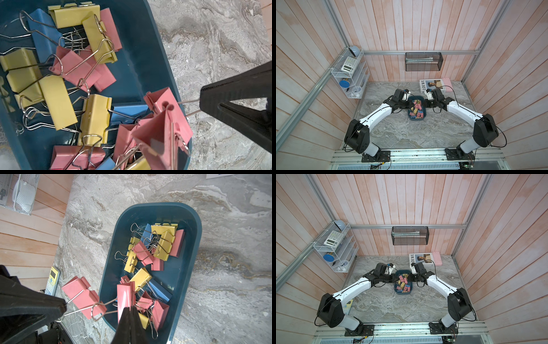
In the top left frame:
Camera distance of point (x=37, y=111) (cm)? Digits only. 21.9
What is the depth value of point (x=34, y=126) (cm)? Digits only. 21.7
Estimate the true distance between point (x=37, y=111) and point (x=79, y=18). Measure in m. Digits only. 0.106
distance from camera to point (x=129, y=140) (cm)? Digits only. 22.9
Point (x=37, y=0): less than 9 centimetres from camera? nope
